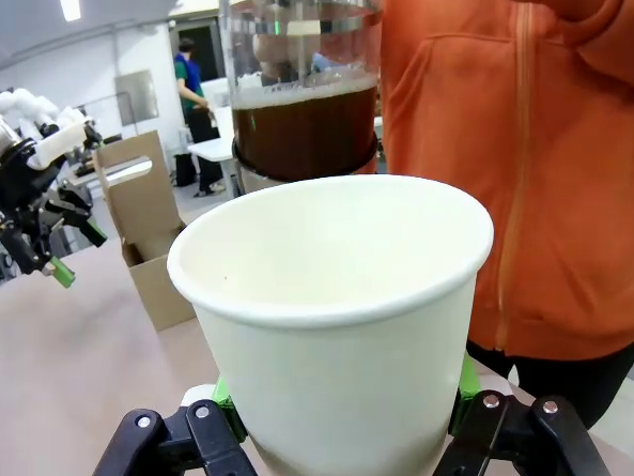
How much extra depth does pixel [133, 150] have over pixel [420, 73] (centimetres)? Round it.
15
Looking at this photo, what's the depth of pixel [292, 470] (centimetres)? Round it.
9
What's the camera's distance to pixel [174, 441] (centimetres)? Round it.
9
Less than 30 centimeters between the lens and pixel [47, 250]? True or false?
false
